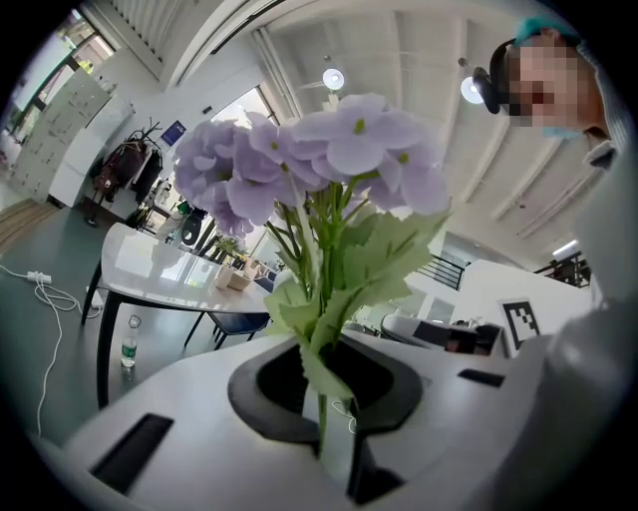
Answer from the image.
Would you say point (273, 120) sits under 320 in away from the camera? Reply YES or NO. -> YES
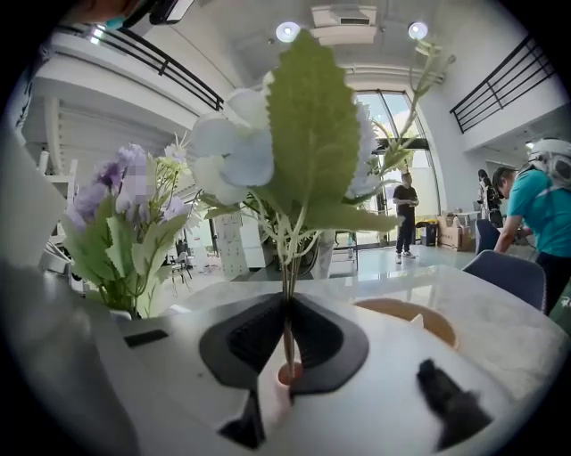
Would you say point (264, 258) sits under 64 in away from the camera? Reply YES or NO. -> NO
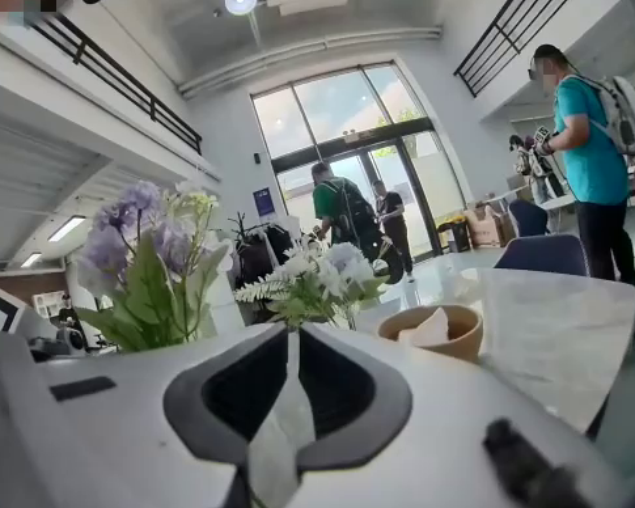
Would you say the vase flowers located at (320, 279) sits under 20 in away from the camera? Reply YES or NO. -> YES
